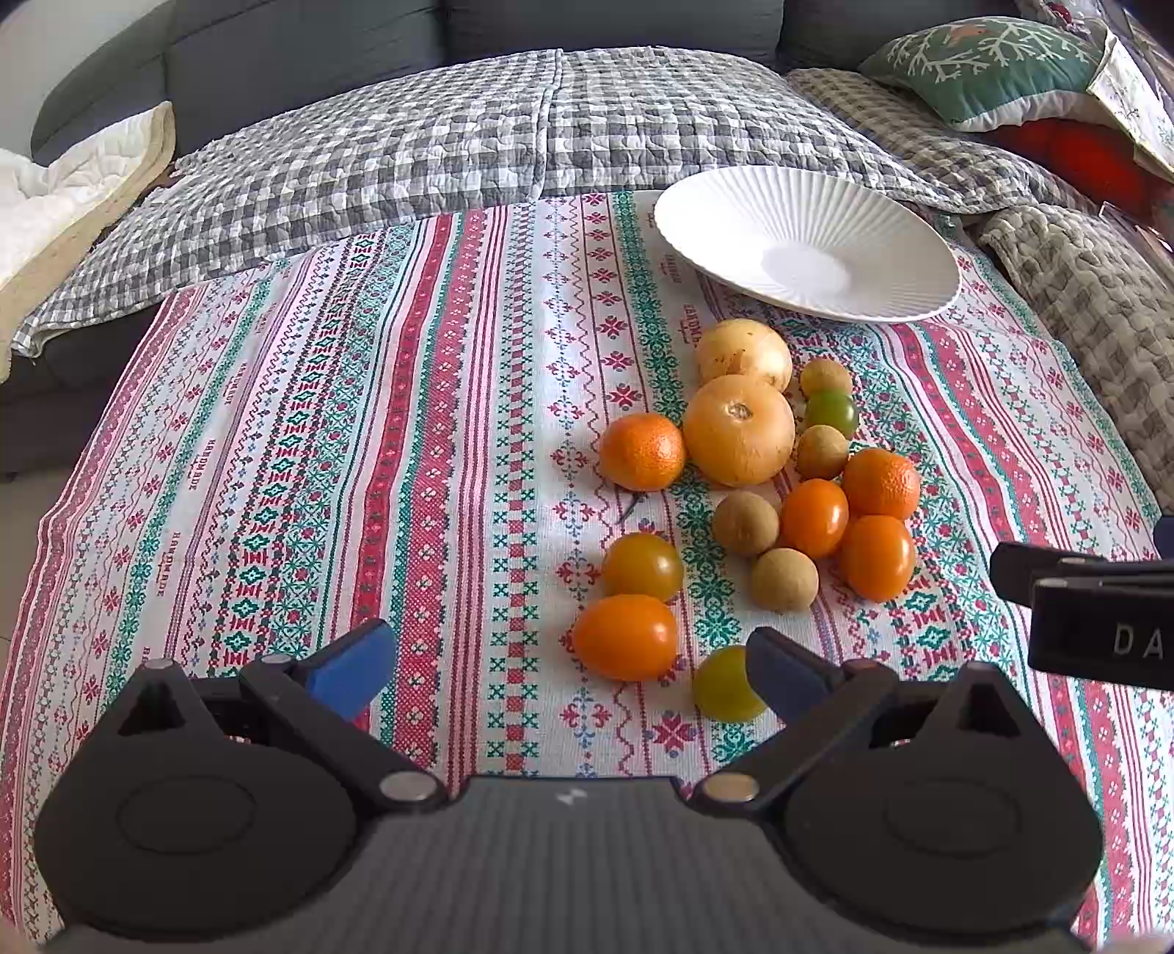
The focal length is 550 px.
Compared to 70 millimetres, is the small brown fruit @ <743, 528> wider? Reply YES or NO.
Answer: NO
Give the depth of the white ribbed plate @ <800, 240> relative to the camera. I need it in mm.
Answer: 348 millimetres
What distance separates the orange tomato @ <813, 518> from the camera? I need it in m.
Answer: 0.207 metres
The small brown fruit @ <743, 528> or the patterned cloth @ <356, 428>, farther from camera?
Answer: the patterned cloth
